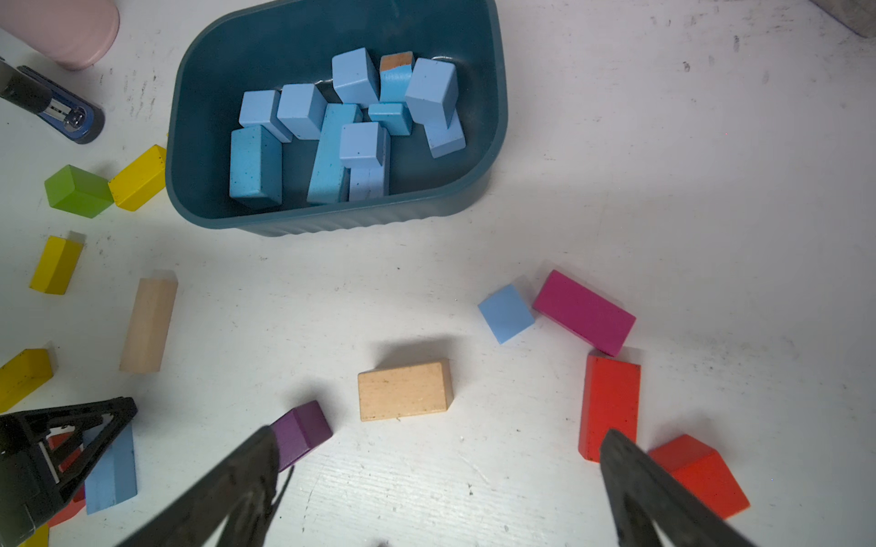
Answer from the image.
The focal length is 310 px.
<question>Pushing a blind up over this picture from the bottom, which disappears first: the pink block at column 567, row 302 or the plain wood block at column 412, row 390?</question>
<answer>The plain wood block</answer>
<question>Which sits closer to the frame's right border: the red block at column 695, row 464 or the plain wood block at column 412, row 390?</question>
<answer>The red block</answer>
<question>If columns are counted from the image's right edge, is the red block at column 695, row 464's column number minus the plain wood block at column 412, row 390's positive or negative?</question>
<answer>Negative</answer>
